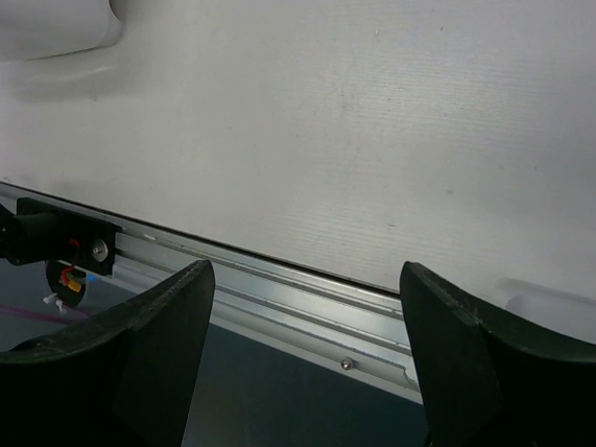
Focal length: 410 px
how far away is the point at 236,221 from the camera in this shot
17.1 inches

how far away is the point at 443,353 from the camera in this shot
3.9 inches

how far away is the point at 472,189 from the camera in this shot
12.7 inches

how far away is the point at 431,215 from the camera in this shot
13.4 inches

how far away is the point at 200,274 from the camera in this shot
5.3 inches

